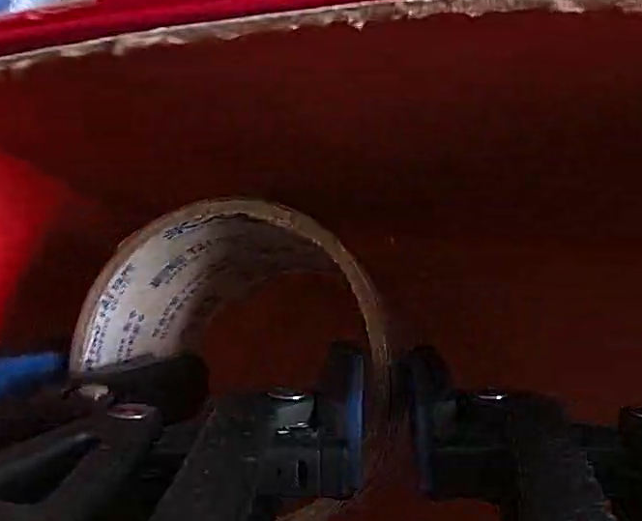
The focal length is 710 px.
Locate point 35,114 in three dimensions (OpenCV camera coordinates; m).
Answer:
(-0.073, -0.035, 0.171)

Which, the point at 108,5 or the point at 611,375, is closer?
the point at 108,5

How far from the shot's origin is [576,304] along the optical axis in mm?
202

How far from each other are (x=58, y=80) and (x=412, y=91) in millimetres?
76

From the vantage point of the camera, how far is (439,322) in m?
0.22

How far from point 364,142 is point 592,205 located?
0.193 feet

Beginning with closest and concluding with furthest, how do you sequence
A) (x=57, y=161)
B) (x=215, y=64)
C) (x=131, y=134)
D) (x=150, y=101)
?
1. (x=215, y=64)
2. (x=150, y=101)
3. (x=131, y=134)
4. (x=57, y=161)

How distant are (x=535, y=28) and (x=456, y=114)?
0.04 meters

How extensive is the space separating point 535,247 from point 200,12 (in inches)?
5.17

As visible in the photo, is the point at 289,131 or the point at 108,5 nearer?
the point at 108,5

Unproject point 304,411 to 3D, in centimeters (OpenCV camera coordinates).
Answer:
(-0.3, 2.2, 10.2)

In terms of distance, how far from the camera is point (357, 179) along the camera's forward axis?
17.7 centimetres

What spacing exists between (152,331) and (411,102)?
97mm

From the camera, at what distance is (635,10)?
8.3cm

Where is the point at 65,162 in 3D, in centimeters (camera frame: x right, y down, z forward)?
(-8.2, -3.0, 22.0)

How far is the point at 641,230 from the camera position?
0.585 ft

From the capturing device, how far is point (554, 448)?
82 mm

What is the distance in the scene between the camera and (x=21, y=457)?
8.0 cm

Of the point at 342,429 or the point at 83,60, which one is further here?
the point at 83,60

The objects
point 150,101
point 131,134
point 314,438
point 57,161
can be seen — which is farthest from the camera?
point 57,161

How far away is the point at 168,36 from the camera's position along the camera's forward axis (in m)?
0.12

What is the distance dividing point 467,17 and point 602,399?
0.14 metres

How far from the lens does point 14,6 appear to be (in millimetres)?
400
